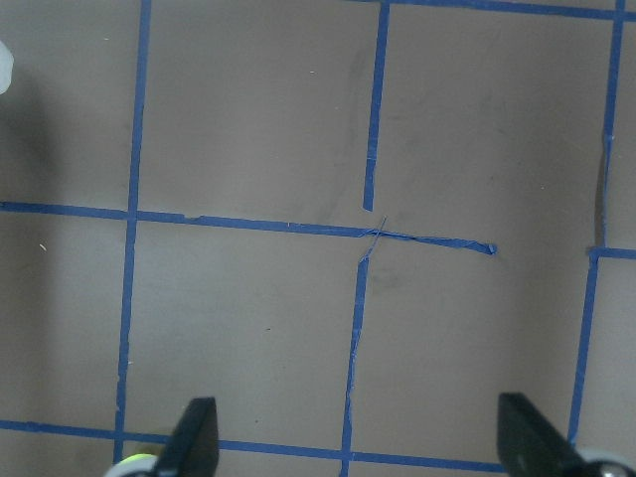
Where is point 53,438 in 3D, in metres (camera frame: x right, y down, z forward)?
(-0.290, 0.216, 0.499)

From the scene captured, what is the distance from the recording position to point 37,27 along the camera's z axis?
0.469 meters

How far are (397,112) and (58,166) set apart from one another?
1.166 ft

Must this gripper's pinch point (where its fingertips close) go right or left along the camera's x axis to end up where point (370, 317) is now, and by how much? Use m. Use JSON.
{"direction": "right", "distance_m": 0.041}

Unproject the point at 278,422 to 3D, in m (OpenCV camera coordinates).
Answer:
(-0.043, 0.195, 0.493)

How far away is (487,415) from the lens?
488mm

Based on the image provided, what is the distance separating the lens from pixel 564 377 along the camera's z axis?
48.3 cm

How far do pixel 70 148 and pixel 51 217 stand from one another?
0.245 ft

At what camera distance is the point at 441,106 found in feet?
1.531

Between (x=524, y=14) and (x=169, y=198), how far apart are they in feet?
1.326

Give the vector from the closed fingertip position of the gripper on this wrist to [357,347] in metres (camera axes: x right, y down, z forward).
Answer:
(0.028, 0.055, 0.325)

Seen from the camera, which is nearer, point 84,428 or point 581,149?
point 581,149

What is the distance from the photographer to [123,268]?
0.485 m

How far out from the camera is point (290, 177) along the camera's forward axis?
475 mm

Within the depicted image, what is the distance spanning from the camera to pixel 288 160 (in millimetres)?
473

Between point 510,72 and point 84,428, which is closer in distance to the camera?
point 510,72

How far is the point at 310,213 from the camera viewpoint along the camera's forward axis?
0.477m

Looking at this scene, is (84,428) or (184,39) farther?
(84,428)

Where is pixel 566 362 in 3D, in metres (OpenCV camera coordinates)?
(0.260, 0.128, 0.482)

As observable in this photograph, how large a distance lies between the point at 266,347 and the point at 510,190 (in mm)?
300

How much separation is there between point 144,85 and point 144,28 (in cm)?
5.8

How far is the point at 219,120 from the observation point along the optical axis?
18.58 inches

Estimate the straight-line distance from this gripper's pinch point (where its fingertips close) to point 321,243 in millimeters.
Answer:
323

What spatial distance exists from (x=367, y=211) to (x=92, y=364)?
1.097 feet

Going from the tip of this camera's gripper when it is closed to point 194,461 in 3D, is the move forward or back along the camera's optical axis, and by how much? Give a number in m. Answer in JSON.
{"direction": "back", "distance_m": 0.040}
